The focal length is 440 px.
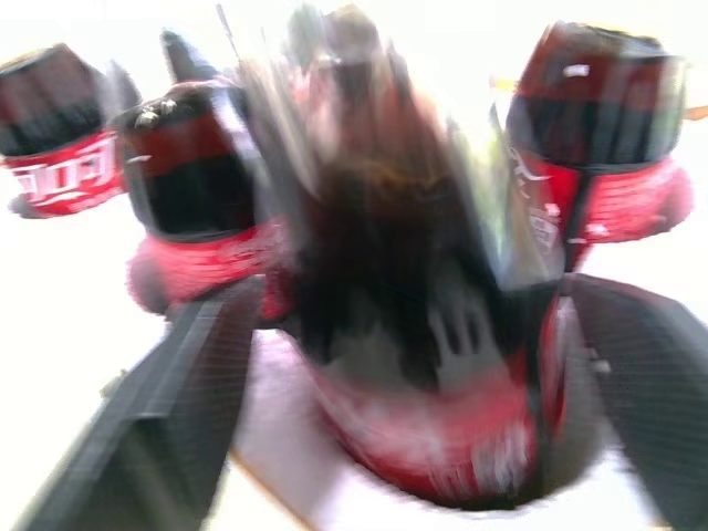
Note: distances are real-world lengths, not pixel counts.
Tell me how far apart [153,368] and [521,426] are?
0.230 feet

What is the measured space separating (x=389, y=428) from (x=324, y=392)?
1.5 cm

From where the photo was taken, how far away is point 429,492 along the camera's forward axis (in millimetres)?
93

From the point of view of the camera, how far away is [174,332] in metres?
0.069

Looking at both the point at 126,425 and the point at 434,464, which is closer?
the point at 126,425

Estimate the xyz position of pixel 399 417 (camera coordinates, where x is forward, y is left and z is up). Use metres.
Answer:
(0.084, -0.010, -0.030)

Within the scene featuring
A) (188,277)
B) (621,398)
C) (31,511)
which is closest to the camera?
(31,511)

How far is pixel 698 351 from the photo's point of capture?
6.3 cm

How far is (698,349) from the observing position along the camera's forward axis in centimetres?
6.3

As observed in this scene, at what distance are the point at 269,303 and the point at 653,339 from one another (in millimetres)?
71

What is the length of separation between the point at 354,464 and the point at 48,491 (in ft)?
0.220

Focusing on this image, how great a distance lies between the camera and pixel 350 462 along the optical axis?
10.4cm

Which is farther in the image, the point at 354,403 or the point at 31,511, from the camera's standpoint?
the point at 354,403

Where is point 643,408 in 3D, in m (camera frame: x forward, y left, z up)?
(0.071, -0.049, -0.024)

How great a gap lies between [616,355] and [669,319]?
0.013 meters

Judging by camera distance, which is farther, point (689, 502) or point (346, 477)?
point (346, 477)

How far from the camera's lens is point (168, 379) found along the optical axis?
6.2cm

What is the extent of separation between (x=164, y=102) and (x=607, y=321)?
0.100 meters

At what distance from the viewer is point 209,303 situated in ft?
0.253

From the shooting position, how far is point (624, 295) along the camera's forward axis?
0.254ft

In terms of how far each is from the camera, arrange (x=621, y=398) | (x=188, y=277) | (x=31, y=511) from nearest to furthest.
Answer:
(x=31, y=511) → (x=621, y=398) → (x=188, y=277)

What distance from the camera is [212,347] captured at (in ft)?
0.233

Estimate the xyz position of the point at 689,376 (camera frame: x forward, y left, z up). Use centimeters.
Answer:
(6.3, -5.0, -1.6)
